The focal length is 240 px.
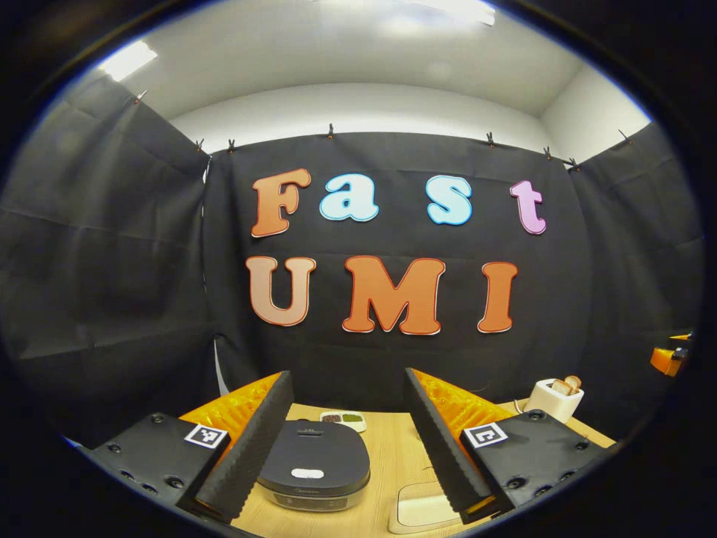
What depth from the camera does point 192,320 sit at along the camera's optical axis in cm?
83.9

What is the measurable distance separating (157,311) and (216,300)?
0.349m

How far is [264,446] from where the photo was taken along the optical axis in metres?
0.074

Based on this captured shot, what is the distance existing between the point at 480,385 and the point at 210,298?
4.220 feet

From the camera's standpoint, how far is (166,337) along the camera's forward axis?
0.648 meters

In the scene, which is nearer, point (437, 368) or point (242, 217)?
point (437, 368)

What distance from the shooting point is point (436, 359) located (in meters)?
0.816

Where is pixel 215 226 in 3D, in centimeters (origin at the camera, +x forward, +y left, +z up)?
(98.9, 68.7, 24.0)

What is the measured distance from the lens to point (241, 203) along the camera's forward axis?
0.987 meters

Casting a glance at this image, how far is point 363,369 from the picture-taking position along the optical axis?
0.852m

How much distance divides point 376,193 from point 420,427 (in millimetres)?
927

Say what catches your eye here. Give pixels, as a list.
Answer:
- pale shallow tray (422,508)
- dark rice cooker (313,464)

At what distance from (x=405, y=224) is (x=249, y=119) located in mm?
1172

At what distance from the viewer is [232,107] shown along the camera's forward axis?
1.068 meters

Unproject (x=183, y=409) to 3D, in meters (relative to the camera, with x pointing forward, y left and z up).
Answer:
(0.635, 0.732, -0.679)

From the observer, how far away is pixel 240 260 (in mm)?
988

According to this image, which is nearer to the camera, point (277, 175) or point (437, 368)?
point (437, 368)

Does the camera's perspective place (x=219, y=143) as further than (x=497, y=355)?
Yes
